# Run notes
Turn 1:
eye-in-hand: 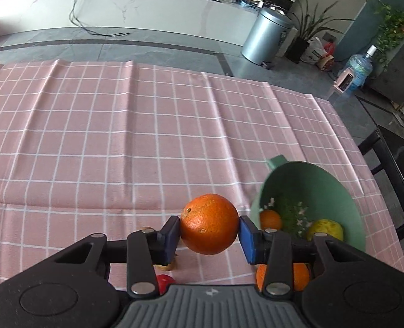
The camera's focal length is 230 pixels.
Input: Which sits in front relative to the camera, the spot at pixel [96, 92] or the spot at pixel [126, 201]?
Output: spot at pixel [126, 201]
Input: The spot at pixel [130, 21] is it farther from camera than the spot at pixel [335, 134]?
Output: Yes.
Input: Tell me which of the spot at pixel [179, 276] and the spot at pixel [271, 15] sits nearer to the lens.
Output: spot at pixel [179, 276]
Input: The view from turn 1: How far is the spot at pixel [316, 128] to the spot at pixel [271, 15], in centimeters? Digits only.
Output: 114.4
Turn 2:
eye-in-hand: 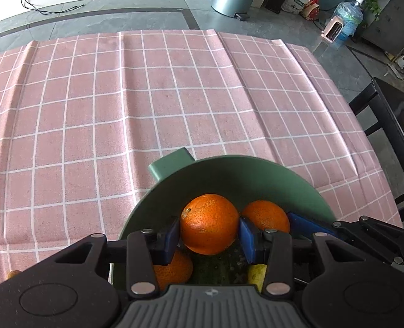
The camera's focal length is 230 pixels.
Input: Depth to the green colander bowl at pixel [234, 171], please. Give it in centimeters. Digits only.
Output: 19.3
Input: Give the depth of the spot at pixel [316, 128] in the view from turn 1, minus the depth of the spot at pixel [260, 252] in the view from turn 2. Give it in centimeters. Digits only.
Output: 43.7
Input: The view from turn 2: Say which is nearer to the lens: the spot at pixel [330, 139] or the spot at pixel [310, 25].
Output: spot at pixel [330, 139]
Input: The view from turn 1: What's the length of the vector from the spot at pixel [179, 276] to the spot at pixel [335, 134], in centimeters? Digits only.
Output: 52.7
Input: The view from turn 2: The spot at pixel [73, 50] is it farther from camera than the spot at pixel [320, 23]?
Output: No.
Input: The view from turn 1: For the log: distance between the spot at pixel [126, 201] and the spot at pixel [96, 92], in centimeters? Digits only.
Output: 22.9
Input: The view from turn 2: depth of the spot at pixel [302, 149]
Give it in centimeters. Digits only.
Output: 31.8
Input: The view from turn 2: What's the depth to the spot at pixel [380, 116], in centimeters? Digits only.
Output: 49.8
